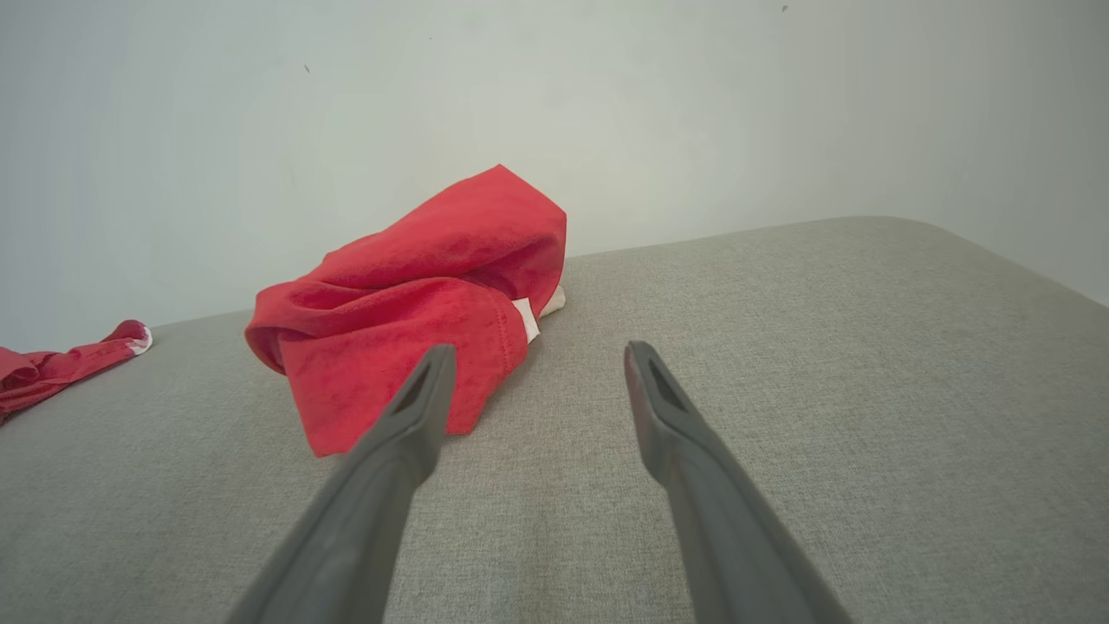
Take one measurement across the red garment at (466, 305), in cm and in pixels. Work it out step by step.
Real span: about 18.5 cm
Opposite edges: (295, 400), (564, 252)
Span in pixels = sqrt((564 - 295)^2 + (400 - 252)^2) = 307 px
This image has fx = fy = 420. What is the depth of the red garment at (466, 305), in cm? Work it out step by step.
Depth = focal length * real span / span in pixels = 420 * 18.5 / 307 = 25.3 cm
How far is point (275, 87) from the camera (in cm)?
53.1
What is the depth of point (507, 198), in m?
0.286
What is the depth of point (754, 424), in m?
0.213
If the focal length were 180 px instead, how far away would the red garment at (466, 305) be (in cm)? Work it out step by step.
Depth = focal length * real span / span in pixels = 180 * 18.5 / 307 = 10.8 cm
